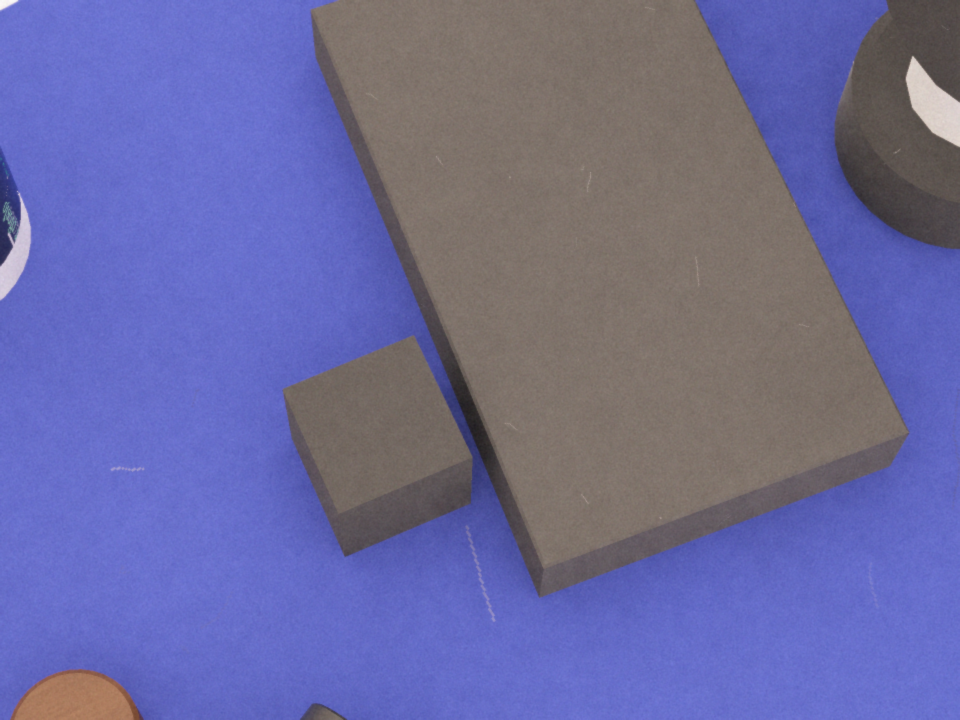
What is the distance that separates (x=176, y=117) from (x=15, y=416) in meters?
0.100

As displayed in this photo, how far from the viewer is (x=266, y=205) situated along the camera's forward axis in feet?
1.963

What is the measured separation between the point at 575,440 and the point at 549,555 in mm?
31

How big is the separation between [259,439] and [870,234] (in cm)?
18.0

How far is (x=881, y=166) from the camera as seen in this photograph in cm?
57.5

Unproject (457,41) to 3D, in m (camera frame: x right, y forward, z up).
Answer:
(-0.006, 0.587, 0.088)

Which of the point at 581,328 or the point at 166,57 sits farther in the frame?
the point at 166,57

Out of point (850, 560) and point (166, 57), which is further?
point (166, 57)

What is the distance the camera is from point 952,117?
560 mm

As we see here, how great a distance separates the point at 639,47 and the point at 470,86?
48mm

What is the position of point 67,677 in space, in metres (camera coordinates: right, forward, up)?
(-0.102, 0.524, -0.078)

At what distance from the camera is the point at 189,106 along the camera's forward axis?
61.0cm

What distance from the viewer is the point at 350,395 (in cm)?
53.8

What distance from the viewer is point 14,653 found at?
54.8 cm

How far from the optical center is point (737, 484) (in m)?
0.539

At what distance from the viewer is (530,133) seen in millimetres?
577
